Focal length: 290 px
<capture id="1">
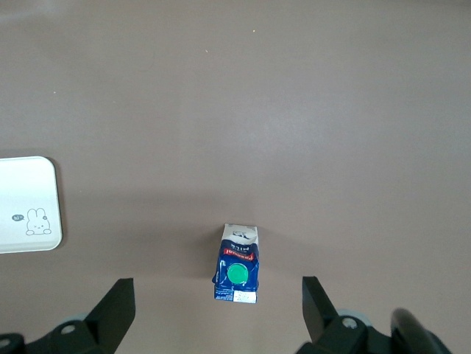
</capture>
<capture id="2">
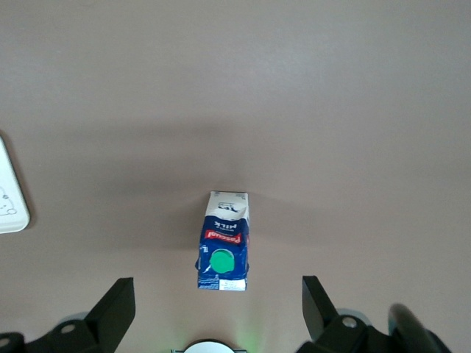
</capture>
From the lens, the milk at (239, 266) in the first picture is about four hundred seventy-three millimetres away.
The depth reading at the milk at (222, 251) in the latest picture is four hundred three millimetres.
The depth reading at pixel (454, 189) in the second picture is five hundred eighty-eight millimetres.
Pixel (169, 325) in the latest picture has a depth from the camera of six hundred eighty-nine millimetres.
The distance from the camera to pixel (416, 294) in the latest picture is six hundred sixty-five millimetres.
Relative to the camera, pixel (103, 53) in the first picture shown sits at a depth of six hundred forty millimetres.
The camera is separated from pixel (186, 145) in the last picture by five hundred fifty-nine millimetres.
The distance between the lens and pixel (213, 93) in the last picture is five hundred thirty millimetres.
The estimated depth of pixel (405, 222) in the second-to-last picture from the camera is six hundred seventy-two millimetres.
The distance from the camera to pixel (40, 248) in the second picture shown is six hundred twenty-four millimetres.
